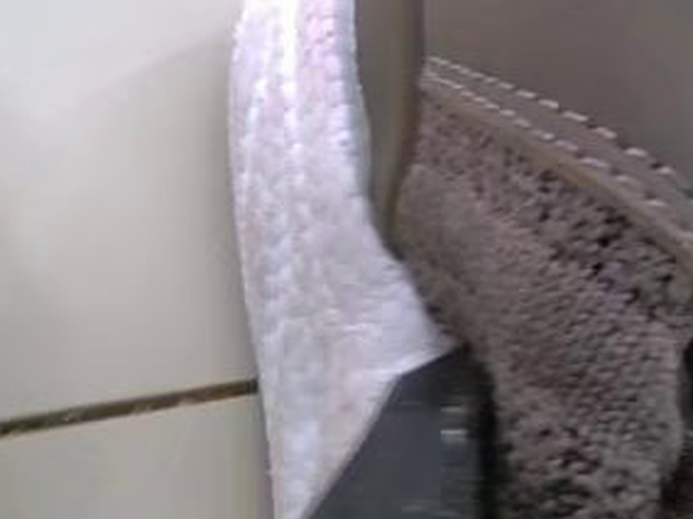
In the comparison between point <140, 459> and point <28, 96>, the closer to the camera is point <140, 459>.
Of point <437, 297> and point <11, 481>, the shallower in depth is point <437, 297>.
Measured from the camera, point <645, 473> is 71 millimeters away.
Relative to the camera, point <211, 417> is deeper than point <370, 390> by 30 millimeters.
